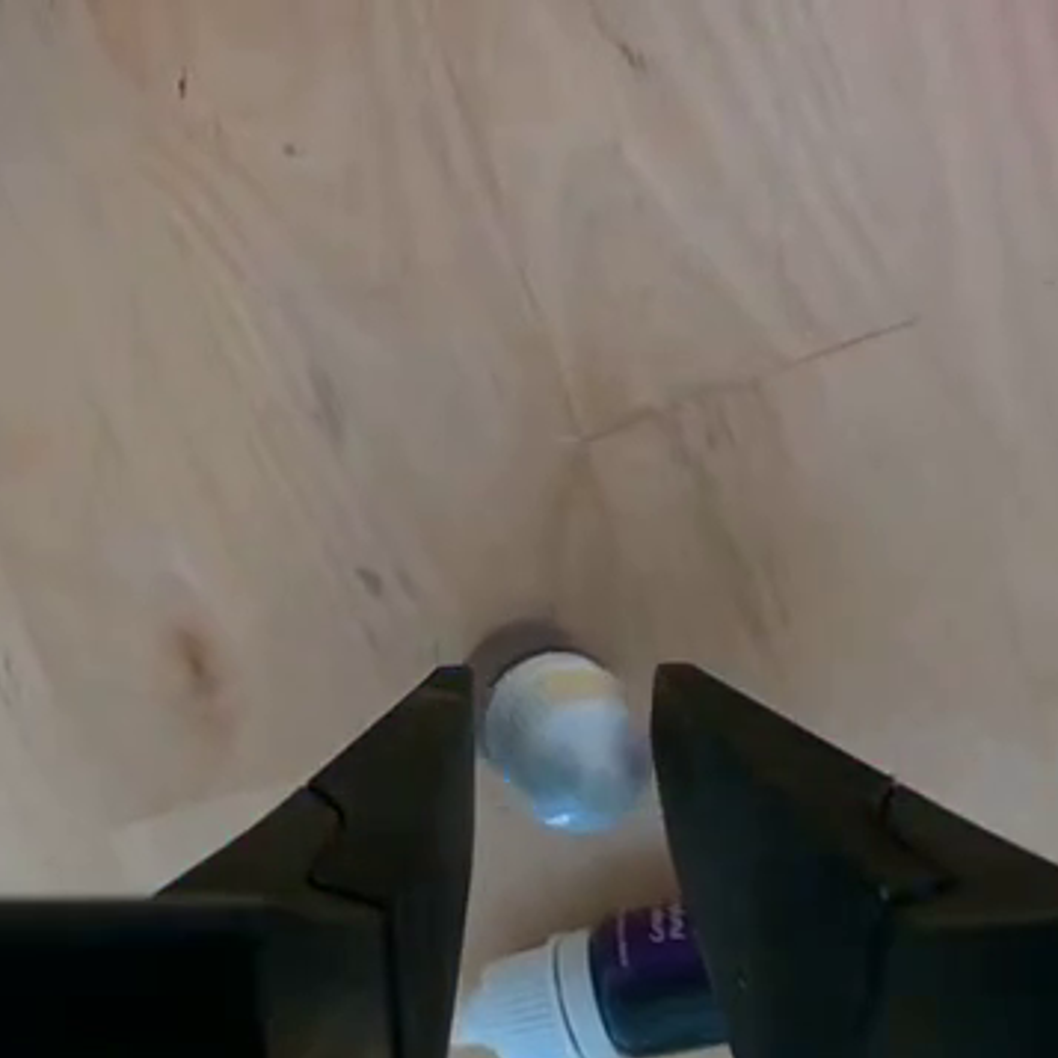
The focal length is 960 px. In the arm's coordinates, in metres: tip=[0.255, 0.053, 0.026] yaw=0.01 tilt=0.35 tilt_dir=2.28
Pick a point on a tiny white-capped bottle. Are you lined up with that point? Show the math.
Tiny white-capped bottle: pixel (564, 751)
Spot straight below the gripper: (576, 668)
Offset right in the image ≈ 0.000 m
Offset up in the image ≈ -0.009 m
Image right, in the arm's axes = (cos(yaw), sin(yaw)) = (cos(0.01), sin(0.01)) = (1.000, 0.010)
Image up, in the arm's axes = (-sin(yaw), cos(yaw)) = (-0.010, 1.000)
Move = offset right × image right + offset up × image up = 0.000 × (1.000, 0.010) + (-0.009) × (-0.010, 1.000) = (0.000, -0.009) m
Target = tip + move = (0.255, 0.053) + (0.000, -0.009) = (0.255, 0.044) m
Distance to move = √(0.000² + (-0.009)²) = 0.009 m
Lined up (within 0.02 m)? 0.009 < 0.02, so yes
